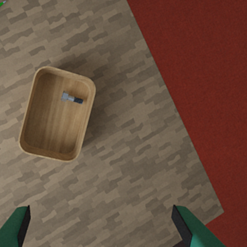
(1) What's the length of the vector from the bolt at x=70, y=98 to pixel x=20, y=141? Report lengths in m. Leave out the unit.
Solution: 0.107
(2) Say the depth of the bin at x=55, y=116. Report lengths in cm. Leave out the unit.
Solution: 35.7
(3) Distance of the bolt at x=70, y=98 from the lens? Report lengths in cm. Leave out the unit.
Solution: 35.1
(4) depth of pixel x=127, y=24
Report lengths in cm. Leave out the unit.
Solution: 39.0
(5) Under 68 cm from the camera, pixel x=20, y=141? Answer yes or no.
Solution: Yes
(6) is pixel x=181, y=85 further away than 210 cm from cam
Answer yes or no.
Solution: No
